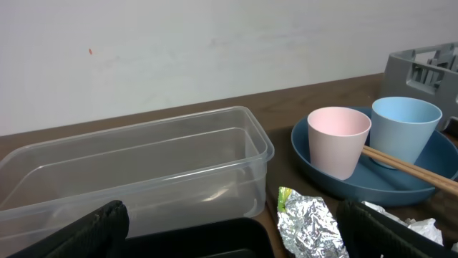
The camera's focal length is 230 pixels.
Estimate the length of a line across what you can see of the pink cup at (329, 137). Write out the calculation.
Real size: about 6.8 cm
Edge pixels: (308, 130), (361, 149)
Size in pixels = sqrt((361 - 308)^2 + (149 - 130)^2) = 56 px
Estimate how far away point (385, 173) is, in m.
0.323
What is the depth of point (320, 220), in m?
0.242
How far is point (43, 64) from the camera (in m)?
0.502
